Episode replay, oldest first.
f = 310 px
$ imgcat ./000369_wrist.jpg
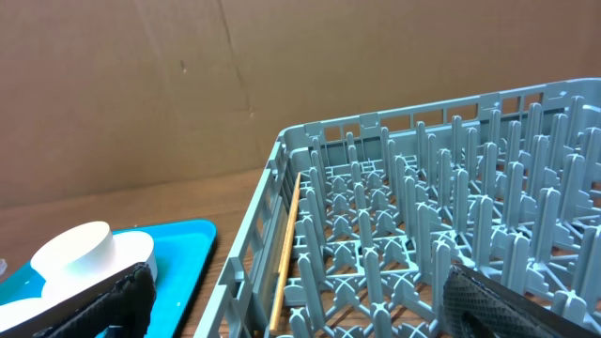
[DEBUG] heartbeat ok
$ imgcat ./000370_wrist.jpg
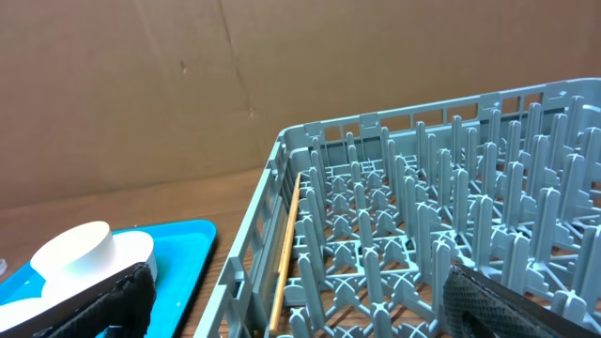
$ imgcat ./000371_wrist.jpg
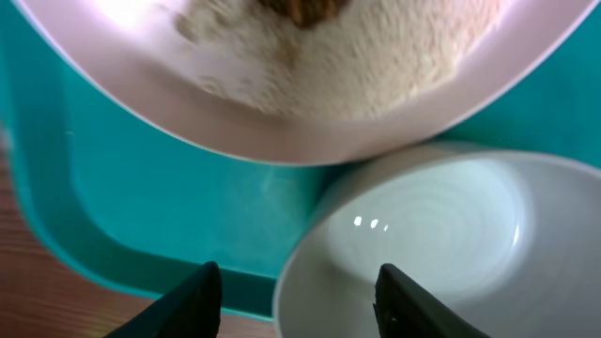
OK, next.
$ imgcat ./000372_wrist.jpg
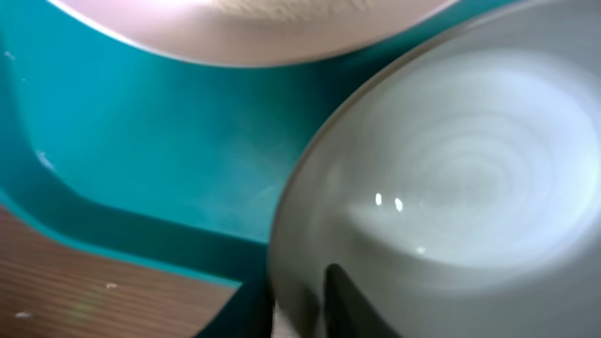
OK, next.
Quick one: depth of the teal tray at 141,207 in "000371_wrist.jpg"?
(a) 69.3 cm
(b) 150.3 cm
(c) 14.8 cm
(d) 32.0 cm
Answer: c
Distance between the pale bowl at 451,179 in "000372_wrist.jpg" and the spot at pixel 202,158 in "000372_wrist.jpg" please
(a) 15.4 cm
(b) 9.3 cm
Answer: b
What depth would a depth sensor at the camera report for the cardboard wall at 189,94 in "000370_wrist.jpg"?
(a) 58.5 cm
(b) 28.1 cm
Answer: a
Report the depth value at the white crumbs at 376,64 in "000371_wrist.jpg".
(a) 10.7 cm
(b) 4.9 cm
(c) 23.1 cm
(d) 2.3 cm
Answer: a
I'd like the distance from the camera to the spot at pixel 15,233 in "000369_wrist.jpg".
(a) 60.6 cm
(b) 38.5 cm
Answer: a
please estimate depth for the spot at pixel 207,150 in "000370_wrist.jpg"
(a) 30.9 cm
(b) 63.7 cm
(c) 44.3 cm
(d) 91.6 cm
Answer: b
